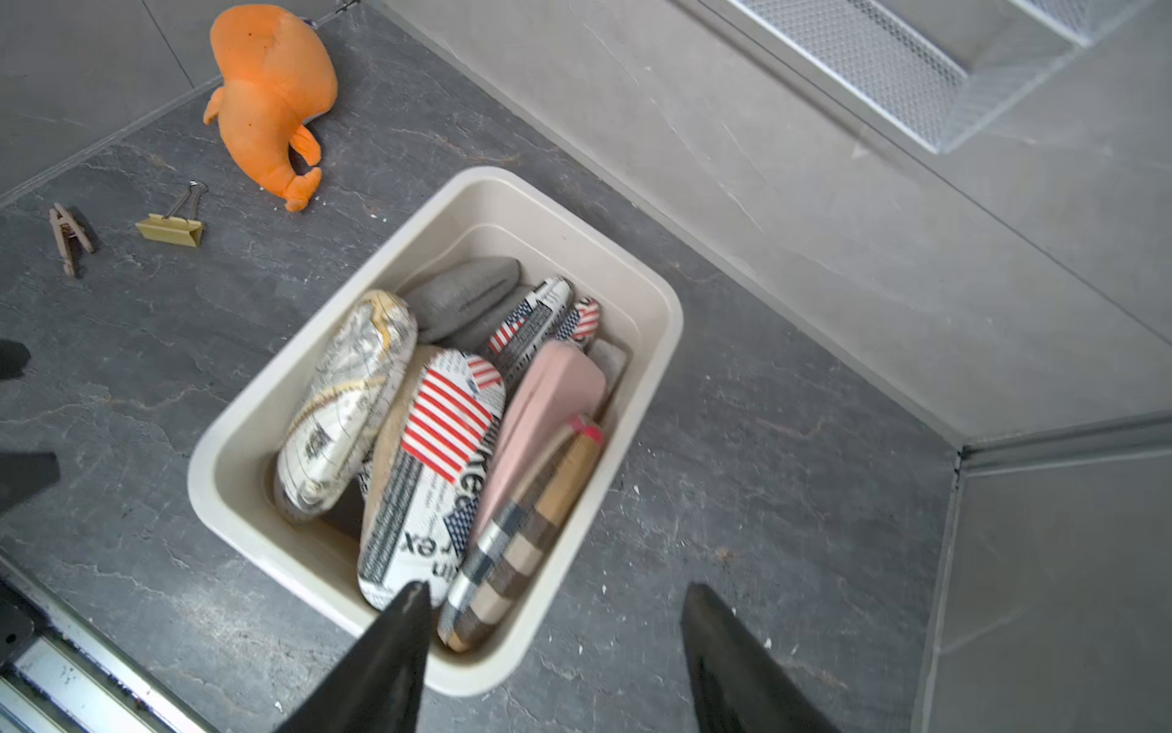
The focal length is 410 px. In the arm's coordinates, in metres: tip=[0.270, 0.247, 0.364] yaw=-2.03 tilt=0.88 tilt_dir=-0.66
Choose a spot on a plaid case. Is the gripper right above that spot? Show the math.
Plaid case: pixel (520, 534)
Going straight down, the gripper lands at: (499, 570)
Error right in the picture ≈ 0.012 m
Error up in the picture ≈ 0.019 m
Picture right, in the arm's axes = (cos(yaw), sin(yaw)) = (cos(-2.03), sin(-2.03)) = (-0.443, -0.896)
Picture up, in the arm's axes = (-sin(yaw), cos(yaw)) = (0.896, -0.443)
Move = error right × picture right + error up × picture up = 0.012 × (-0.443, -0.896) + 0.019 × (0.896, -0.443) = (0.012, -0.019) m
Target = tip + move = (0.270, 0.247) + (0.012, -0.019) = (0.282, 0.228) m
Distance to move = √(0.012² + (-0.019)²) = 0.022 m
Lined up (within 0.02 m)? 0.022 ≥ 0.02, so no
